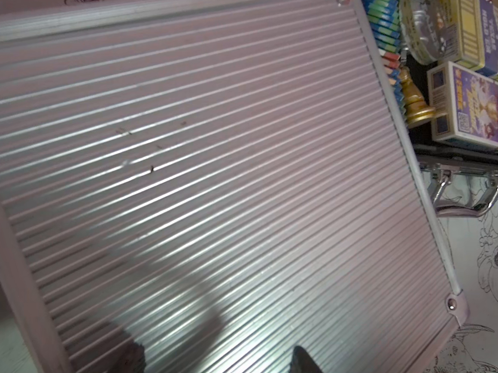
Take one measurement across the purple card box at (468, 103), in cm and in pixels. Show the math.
Physical size ≈ 6.5 cm
Edges: (465, 68), (472, 147)
Size in the image = √((472 - 465)² + (147 - 68)²) = 79 px
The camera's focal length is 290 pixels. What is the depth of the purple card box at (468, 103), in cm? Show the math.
Distance from the camera = focal length · physical size / size in the image = 290 · 6.5 / 79 = 23.9 cm
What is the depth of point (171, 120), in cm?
11.3
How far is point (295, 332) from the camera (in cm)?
12.5
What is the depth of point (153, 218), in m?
0.106
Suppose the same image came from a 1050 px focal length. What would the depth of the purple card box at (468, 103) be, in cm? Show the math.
Distance from the camera = focal length · physical size / size in the image = 1050 · 6.5 / 79 = 86.4 cm
